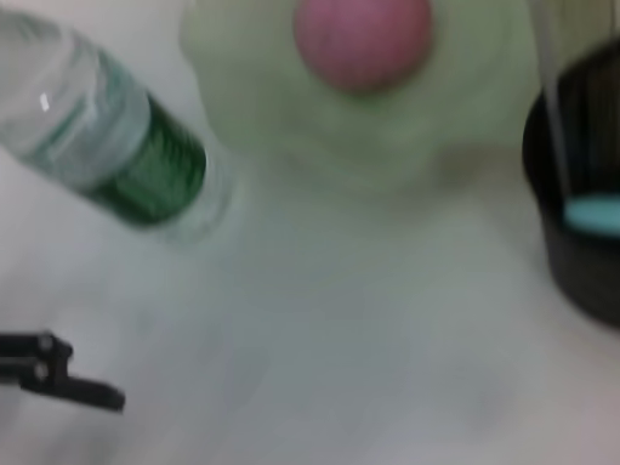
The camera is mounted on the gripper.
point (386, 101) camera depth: 364mm.
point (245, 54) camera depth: 379mm.
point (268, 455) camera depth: 332mm.
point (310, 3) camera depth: 335mm.
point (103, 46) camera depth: 460mm.
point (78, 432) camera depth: 371mm.
